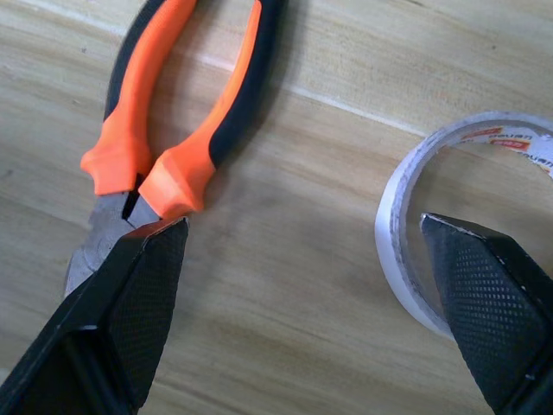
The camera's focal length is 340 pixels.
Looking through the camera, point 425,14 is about 6 in away.
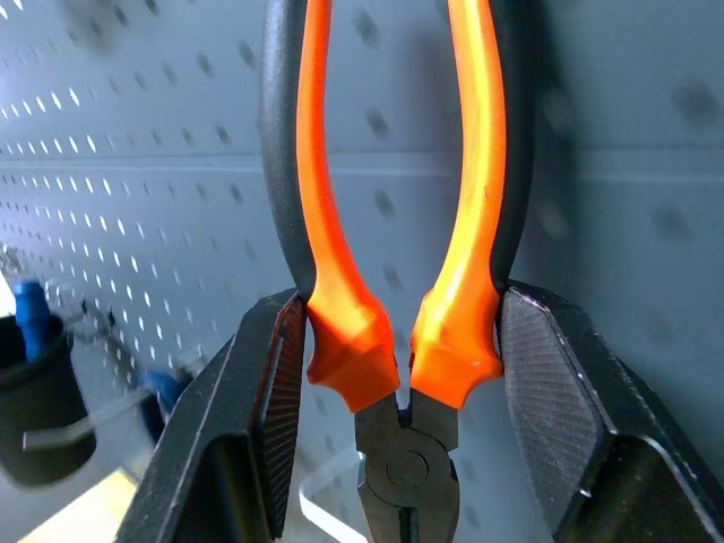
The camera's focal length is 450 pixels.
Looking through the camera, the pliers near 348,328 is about 3 in away.
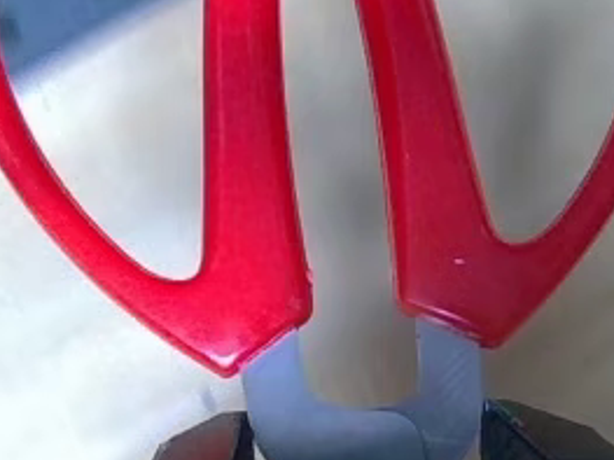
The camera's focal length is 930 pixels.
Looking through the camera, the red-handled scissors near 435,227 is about 4 in away.
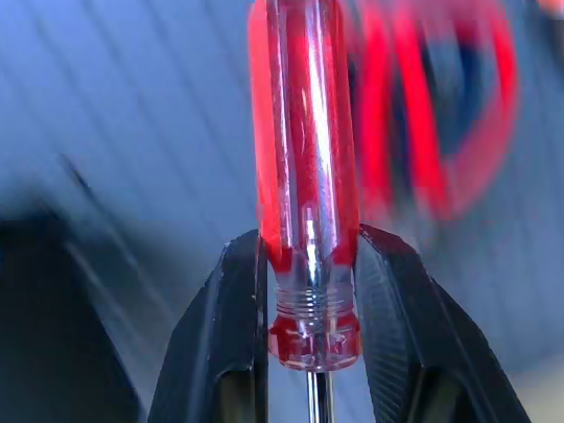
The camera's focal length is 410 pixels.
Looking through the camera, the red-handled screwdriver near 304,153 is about 4 in away.
